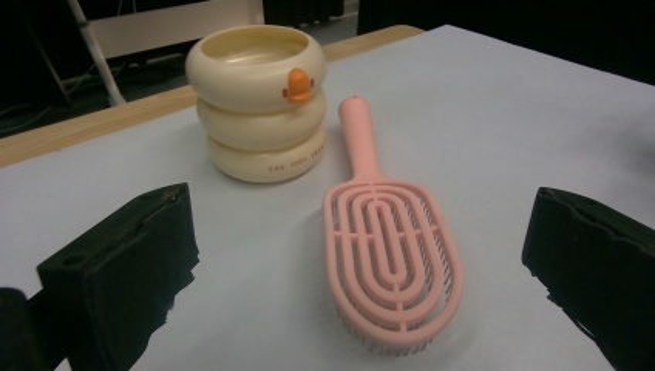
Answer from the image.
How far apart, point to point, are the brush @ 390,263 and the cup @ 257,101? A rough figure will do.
roughly 0.13 m
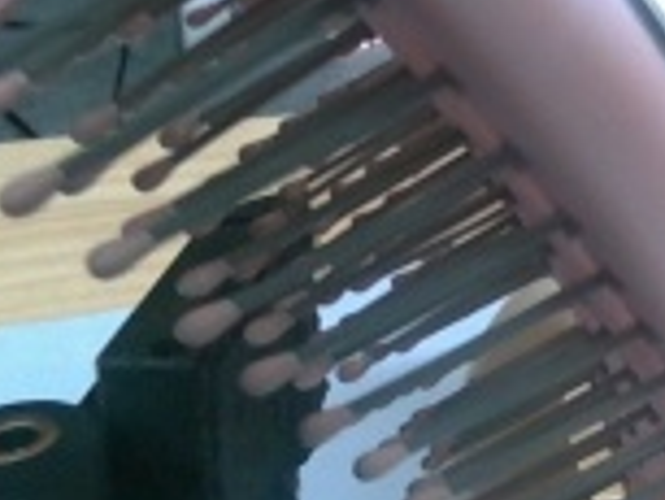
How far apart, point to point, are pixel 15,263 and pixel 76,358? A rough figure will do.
roughly 0.06 m
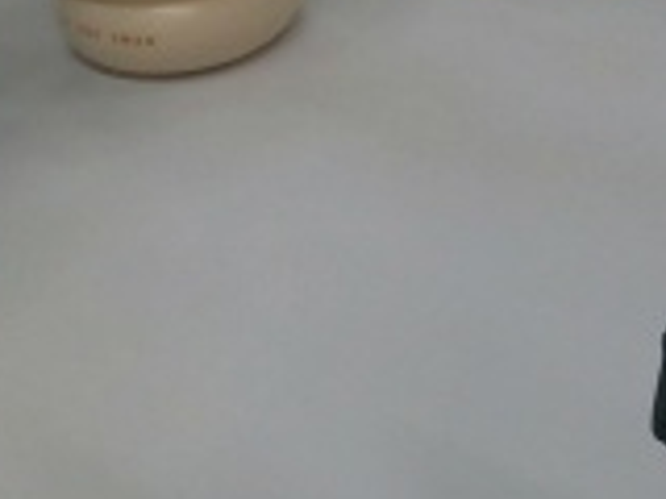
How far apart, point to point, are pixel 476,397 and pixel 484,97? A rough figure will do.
roughly 0.14 m
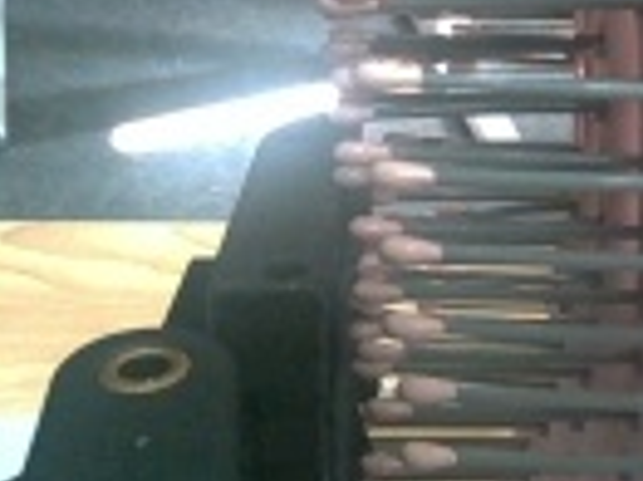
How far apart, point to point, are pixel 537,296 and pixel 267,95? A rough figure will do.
roughly 1.51 m
